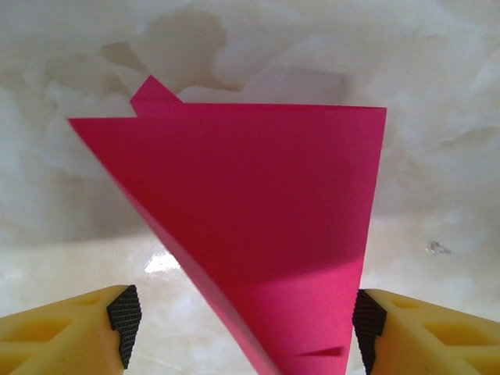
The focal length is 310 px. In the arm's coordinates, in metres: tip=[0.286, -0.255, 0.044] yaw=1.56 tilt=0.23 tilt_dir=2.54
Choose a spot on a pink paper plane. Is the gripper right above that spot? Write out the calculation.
Pink paper plane: pixel (255, 191)
Spot straight below the gripper: (238, 260)
Offset right in the image ≈ 0.007 m
Offset up in the image ≈ 0.028 m
Image right, in the arm's axes = (cos(yaw), sin(yaw)) = (cos(1.56), sin(1.56)) = (0.011, 1.000)
Image up, in the arm's axes = (-sin(yaw), cos(yaw)) = (-1.000, 0.011)
Move = offset right × image right + offset up × image up = 0.007 × (0.011, 1.000) + 0.028 × (-1.000, 0.011) = (-0.028, 0.007) m
Goal = tip + move = (0.286, -0.255) + (-0.028, 0.007) = (0.258, -0.248) m
Distance to move = √((-0.028)² + 0.007²) = 0.029 m
Lined up (within 0.02 m)? 0.029 ≥ 0.02, so no
